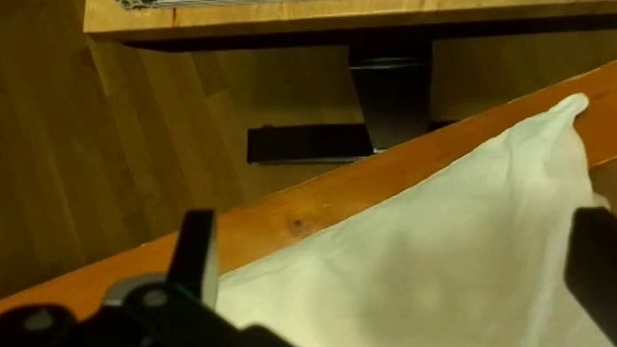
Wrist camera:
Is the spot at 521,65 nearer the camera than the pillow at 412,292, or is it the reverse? the pillow at 412,292
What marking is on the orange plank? a dark knot
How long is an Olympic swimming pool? 50 metres
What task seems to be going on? handling white fabric, maybe a pillow
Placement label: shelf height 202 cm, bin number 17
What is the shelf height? 202 cm
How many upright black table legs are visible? one
